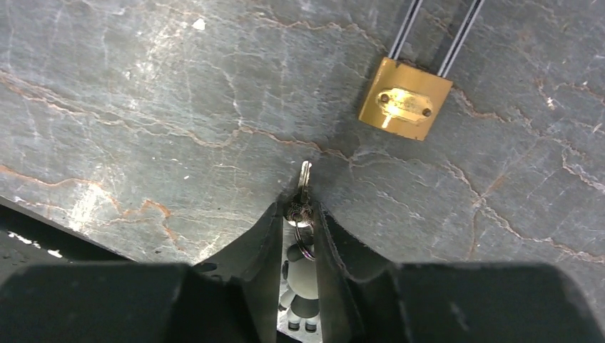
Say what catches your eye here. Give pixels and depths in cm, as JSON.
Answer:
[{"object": "silver key", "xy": [304, 179], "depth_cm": 14.5}, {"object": "grey-and-white figurine keychain", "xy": [303, 282], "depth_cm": 15.6}, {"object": "small brass padlock", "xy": [405, 98], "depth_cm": 11.7}]

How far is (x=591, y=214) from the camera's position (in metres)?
0.157

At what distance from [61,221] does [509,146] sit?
8.66 inches

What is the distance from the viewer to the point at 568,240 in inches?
6.46

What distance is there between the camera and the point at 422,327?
0.030 m

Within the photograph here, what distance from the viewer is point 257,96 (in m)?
0.128

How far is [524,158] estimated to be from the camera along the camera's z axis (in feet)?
0.468

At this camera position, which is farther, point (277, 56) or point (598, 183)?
point (598, 183)

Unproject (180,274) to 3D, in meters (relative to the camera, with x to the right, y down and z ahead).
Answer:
(-0.013, 0.011, 0.033)

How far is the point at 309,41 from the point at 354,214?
84 millimetres

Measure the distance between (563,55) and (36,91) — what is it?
21.5 centimetres

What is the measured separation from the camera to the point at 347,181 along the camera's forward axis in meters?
0.146

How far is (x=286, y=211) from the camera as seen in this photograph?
152mm

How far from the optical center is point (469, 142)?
0.455ft

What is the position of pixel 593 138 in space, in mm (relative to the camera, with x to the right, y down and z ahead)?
(133, -16, 139)

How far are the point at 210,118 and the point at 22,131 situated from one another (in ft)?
0.272

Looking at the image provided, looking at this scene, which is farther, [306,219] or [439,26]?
[306,219]
